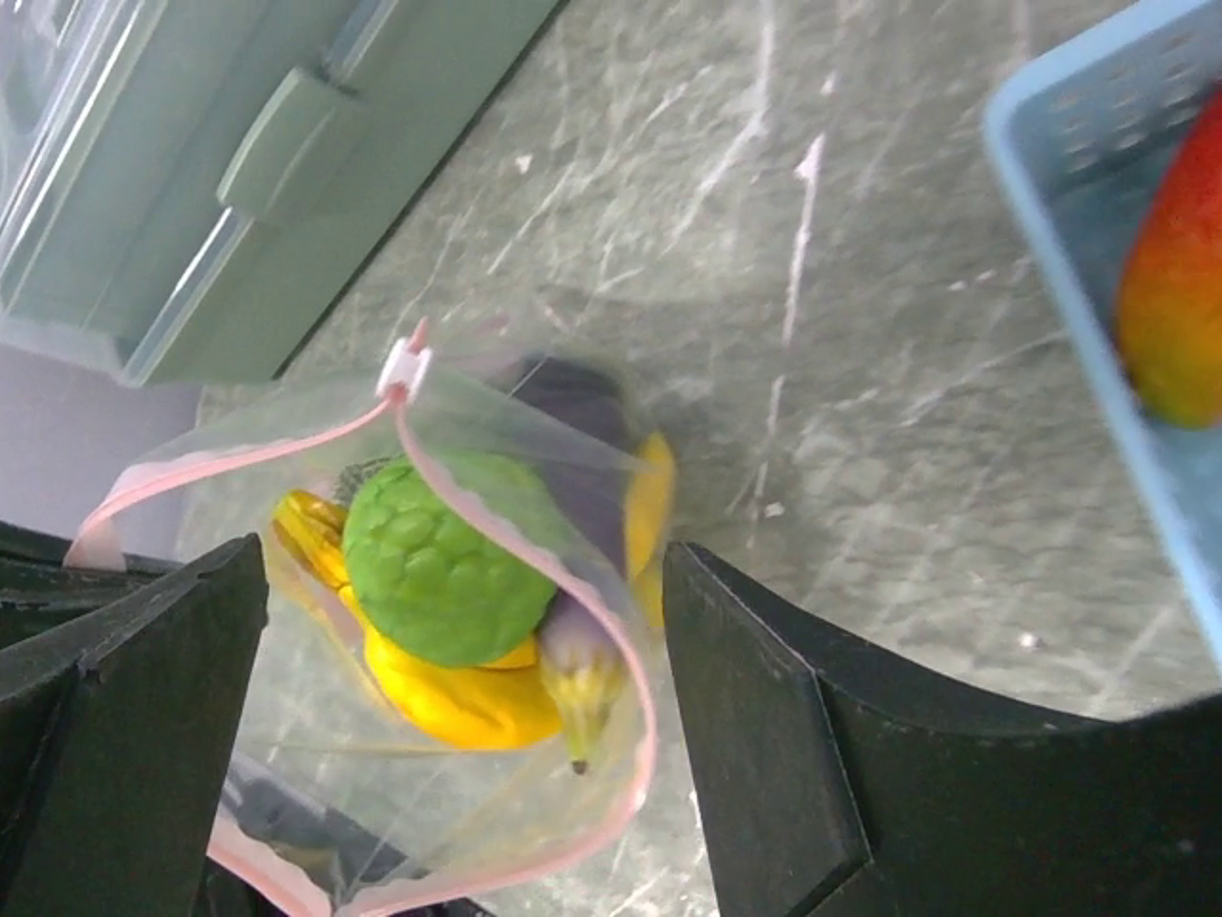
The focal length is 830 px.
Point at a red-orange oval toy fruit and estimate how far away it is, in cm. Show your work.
Pixel: (1203, 300)
Endpoints: (1202, 111), (1202, 426)
Span in pixels = 426 − 111 = 315 px
Physical span ≈ 10.2 cm
Distance = focal length × physical span ÷ span in pixels = 830 × 10.2 ÷ 315 = 26.9 cm
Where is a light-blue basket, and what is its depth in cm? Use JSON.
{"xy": [1091, 115], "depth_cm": 27.5}
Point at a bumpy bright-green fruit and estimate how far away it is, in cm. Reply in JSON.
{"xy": [455, 597], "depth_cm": 25.9}
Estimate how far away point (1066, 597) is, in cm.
31.0
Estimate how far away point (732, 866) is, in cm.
10.7
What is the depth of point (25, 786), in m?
0.075
